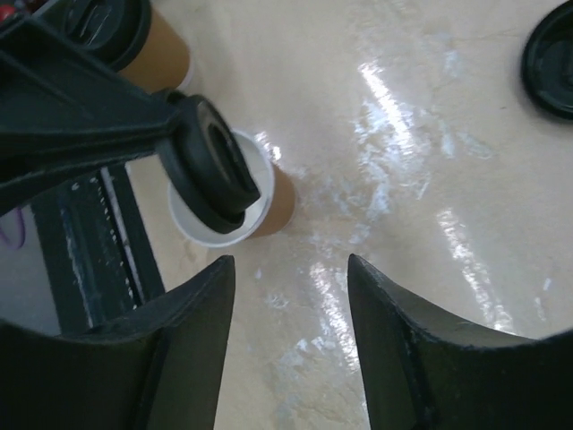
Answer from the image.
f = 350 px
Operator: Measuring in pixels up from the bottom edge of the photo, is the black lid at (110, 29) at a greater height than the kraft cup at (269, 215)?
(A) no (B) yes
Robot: (B) yes
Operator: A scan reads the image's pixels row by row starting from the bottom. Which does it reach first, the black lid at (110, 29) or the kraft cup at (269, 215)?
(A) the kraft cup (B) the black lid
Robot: (A) the kraft cup
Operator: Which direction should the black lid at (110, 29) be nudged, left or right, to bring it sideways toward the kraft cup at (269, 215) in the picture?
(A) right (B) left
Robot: (A) right
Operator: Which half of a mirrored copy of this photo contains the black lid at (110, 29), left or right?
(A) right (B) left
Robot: (A) right
